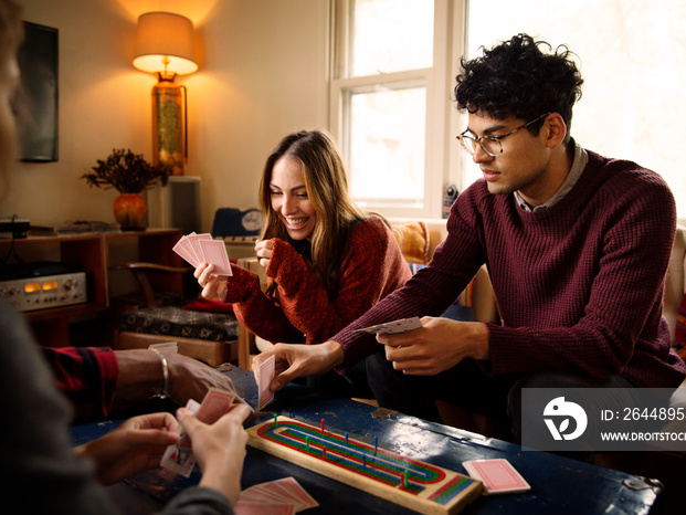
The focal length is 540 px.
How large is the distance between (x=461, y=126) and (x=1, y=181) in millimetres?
2775

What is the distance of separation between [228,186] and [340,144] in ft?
3.32

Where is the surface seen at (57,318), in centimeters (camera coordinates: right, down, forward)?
(-165, 35, 311)

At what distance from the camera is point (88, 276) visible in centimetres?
325

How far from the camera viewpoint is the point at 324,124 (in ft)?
11.6

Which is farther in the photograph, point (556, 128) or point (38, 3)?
point (38, 3)

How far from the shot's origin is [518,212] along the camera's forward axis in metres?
1.61

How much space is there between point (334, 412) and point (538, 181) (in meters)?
0.86

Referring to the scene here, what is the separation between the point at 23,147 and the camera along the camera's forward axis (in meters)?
3.29

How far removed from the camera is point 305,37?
139 inches

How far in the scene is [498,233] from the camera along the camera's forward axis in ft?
5.38

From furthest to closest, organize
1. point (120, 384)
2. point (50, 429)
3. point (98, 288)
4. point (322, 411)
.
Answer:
point (98, 288), point (322, 411), point (120, 384), point (50, 429)

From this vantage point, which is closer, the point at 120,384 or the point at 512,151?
the point at 120,384

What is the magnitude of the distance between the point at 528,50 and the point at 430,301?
0.78 metres

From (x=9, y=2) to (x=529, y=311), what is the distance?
1403 mm

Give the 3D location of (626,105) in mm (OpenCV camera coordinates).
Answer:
(1374, -735, 2580)

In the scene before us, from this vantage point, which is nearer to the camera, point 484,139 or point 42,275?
point 484,139

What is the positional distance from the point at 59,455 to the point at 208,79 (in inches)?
157

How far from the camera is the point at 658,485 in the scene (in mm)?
887

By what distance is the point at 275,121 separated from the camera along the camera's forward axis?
374 cm

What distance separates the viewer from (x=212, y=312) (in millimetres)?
2933

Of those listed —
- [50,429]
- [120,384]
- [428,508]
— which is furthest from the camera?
[120,384]

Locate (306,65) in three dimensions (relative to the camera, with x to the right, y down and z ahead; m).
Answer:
(-0.24, -1.27, 3.56)
